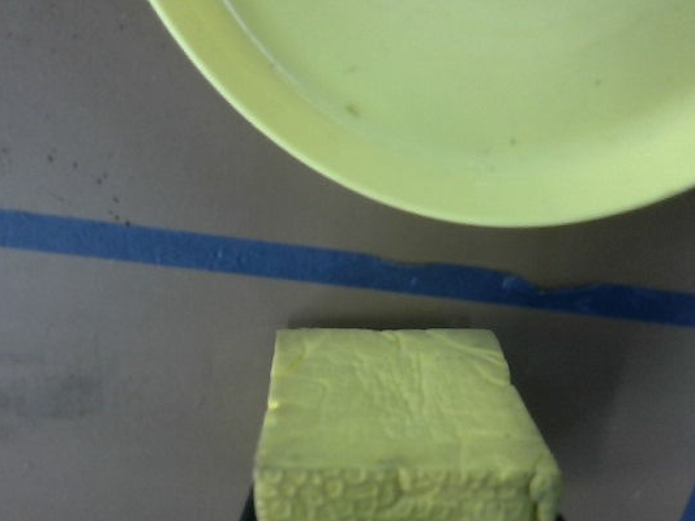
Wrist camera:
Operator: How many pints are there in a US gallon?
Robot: There are 8 pints in a US gallon.
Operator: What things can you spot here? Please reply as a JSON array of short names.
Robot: ["yellow block", "yellow-green round dish", "blue tape", "grey surface"]
Operator: Of the spot at (104, 477) and the spot at (97, 13), which is a longer way from the camera?
Robot: the spot at (104, 477)
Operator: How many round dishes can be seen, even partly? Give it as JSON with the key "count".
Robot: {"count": 1}
Operator: Identify the one closer to the camera: the spot at (191, 447) or the spot at (389, 123).
Robot: the spot at (389, 123)
Operator: How far into the scene is the block @ (399, 459), counting from the camera? Measure in cm. A rough figure will do.
Robot: 12 centimeters
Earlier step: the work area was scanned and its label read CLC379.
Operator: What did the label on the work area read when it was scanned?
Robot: The work area's label read CLC379.
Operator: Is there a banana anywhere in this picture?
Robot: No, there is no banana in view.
